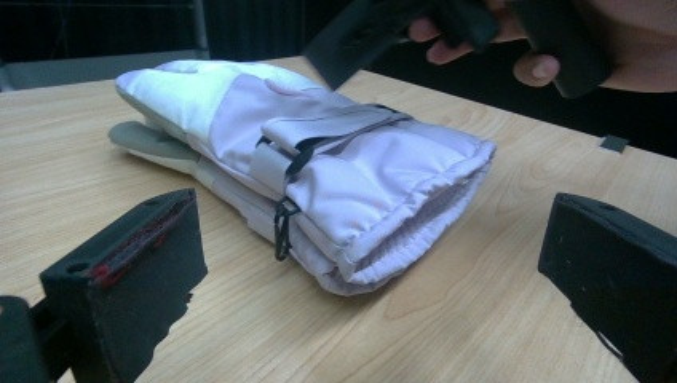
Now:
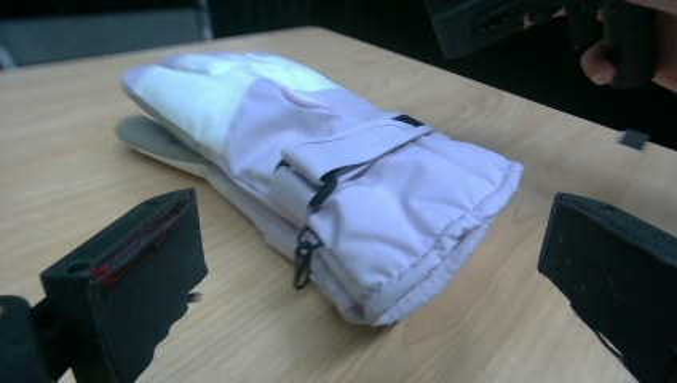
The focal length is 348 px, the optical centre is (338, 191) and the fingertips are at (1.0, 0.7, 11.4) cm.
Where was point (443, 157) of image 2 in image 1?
[418, 134]
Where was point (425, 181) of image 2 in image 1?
[399, 152]
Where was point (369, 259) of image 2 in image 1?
[342, 214]
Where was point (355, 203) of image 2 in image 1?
[330, 169]
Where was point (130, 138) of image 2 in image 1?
[122, 140]
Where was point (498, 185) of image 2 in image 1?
[471, 156]
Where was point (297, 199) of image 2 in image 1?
[275, 170]
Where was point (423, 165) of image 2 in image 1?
[398, 140]
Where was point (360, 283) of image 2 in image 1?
[332, 237]
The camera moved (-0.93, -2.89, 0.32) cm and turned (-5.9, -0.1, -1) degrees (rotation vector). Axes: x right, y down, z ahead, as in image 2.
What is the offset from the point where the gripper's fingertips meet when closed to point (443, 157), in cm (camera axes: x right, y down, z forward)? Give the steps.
In image 1: (418, 134)
Lens distortion: small
Corrected for the turn = (418, 134) rotated by (5.9, 0.1, 1) degrees = (422, 98)
Shift in y = 98 − 157 = -59 px
Pixels from centre = 98 − 191 = -93 px
Depth = (focal length × move down − pixels from centre × move ahead) / shift = (348 × (-2.89) − (-93) × 0.32) / (-59) = (-1005.72 − (-29.76)) / (-59) = -975.96 / (-59) = 16.5 cm
Right of the camera = (x − centre x) × depth / focal length = (443 − 338) × 16.5 / 348 = 5.0 cm
Down from the camera = (y − centre y) × depth / focal length = (157 − 191) × 16.5 / 348 = -1.6 cm
From the fingertips = (right, down, depth) − fingertips = (5.0, -1.6, 16.5) − (1.0, 0.7, 11.4) = (4.0, -2.3, 5.1) cm
Would the fingertips close on that exact spot? no
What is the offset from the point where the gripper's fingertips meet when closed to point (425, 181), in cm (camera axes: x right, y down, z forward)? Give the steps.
In image 1: (399, 152)
Lens distortion: small
Corrected for the turn = (399, 152) rotated by (5.9, 0.1, 1) degrees = (402, 116)
Shift in y = 116 − 181 = -65 px
Pixels from centre = 116 − 191 = -75 px
Depth = (focal length × move down − pixels from centre × move ahead) / shift = (348 × (-2.89) − (-75) × 0.32) / (-65) = (-1005.72 − (-24)) / (-65) = -981.72 / (-65) = 15.1 cm
Right of the camera = (x − centre x) × depth / focal length = (425 − 338) × 15.1 / 348 = 3.8 cm
Down from the camera = (y − centre y) × depth / focal length = (181 − 191) × 15.1 / 348 = -0.4 cm
From the fingertips = (right, down, depth) − fingertips = (3.8, -0.4, 15.1) − (1.0, 0.7, 11.4) = (2.8, -1.1, 3.7) cm
Would the fingertips close on that exact spot? no
